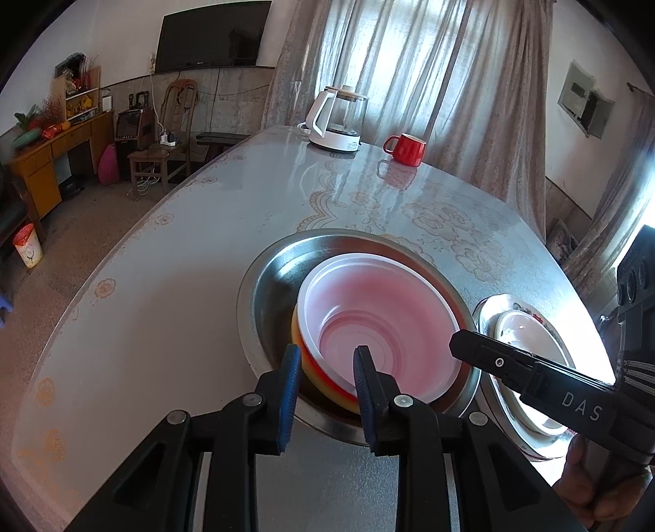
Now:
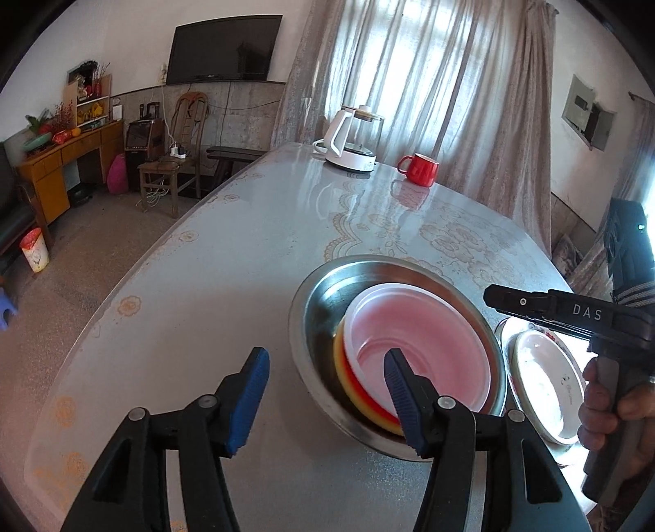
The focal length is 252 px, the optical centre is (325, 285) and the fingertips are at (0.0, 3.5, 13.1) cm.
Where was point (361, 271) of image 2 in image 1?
[324, 245]
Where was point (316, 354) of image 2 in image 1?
[271, 330]
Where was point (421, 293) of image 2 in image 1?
[387, 263]
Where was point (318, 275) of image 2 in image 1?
[275, 249]
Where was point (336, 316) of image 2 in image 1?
[295, 290]
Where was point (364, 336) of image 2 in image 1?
[324, 310]
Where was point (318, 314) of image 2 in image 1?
[276, 288]
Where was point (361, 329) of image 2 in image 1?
[320, 303]
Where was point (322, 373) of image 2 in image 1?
[276, 351]
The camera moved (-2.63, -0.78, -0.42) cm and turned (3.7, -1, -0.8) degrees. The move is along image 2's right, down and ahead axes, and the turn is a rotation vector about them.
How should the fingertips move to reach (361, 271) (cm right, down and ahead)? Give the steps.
Same point in image 1: (324, 245)
Lens distortion: small
Corrected for the turn = (324, 245) rotated by (-3.7, 1, 0.8) degrees = (329, 262)
Shift in x = 329 - 361 = -32 px
Pixels from centre = 329 - 325 = 4 px
Depth = (focal length * move right - pixels from centre * move ahead) / shift = (252 * (-2.63) - 4 * (-0.42)) / (-32) = (-662.76 - (-1.68)) / (-32) = -661.08 / (-32) = 20.7 cm
Right of the camera = (x - centre x) * depth / focal length = (361 - 325) * 20.7 / 252 = 3.0 cm
Down from the camera = (y - centre y) * depth / focal length = (271 - 285) * 20.7 / 252 = -1.2 cm
Offset = (right, down, depth) - fingertips = (3.0, -1.2, 20.7) - (0.0, 3.5, 13.1) = (3.0, -4.7, 7.6) cm
Would the fingertips close on that exact spot? no
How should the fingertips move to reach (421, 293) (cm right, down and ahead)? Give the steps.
Same point in image 1: (387, 263)
Lens distortion: too large to triangulate
Depth ~ 19.1 cm
Right of the camera ~ 7.6 cm
Down from the camera ~ 0.6 cm
Offset = (right, down, depth) - fingertips = (7.6, 0.6, 19.1) - (0.0, 3.5, 13.1) = (7.6, -2.9, 6.0) cm
Would the fingertips close on that exact spot? no
